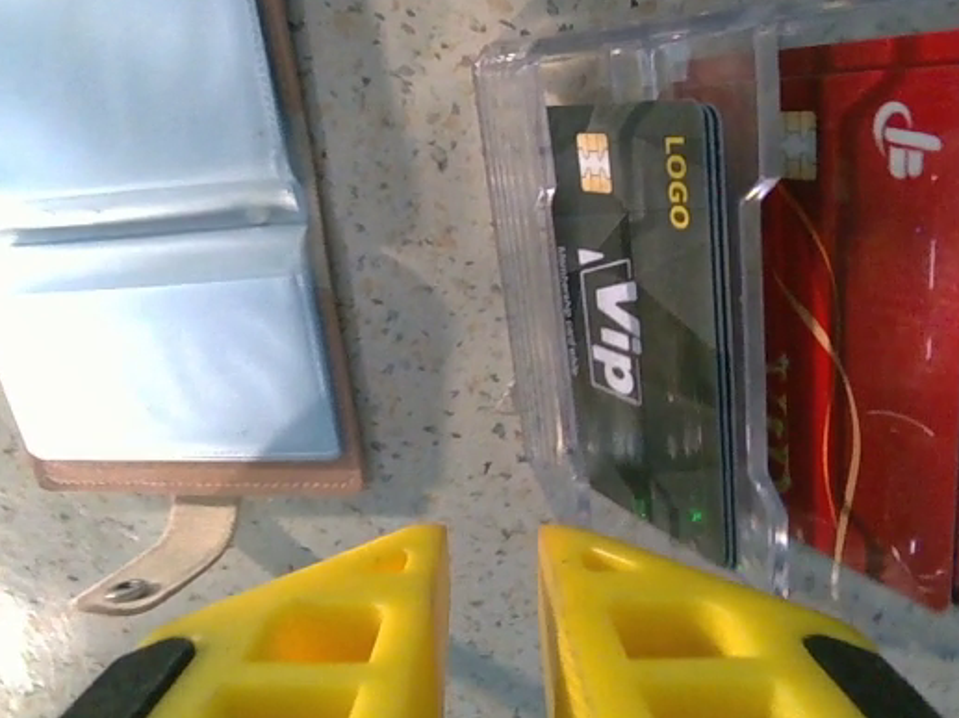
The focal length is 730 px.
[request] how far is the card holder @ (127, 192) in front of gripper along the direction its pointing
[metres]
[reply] 0.098
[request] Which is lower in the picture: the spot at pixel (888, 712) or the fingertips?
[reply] the spot at pixel (888, 712)
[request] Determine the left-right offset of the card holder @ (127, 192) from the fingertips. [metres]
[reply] 0.087 left
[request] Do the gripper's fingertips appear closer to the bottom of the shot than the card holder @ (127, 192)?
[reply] yes
